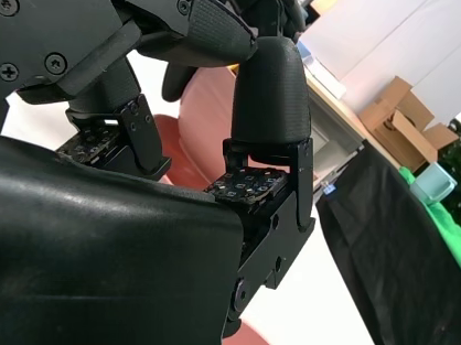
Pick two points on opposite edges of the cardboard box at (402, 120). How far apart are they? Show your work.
True size ≈ 38.8 cm
Edges: (378, 97), (437, 155)
Size in pixels = sqrt((437 - 378)^2 + (155 - 97)^2) = 83 px
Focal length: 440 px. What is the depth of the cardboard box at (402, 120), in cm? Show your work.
Depth = focal length * true size / size in pixels = 440 * 38.8 / 83 = 205.7 cm
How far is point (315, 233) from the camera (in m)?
0.639
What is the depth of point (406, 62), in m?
2.173
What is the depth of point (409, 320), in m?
0.832
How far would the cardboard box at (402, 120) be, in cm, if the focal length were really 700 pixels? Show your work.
Depth = focal length * true size / size in pixels = 700 * 38.8 / 83 = 327.2 cm
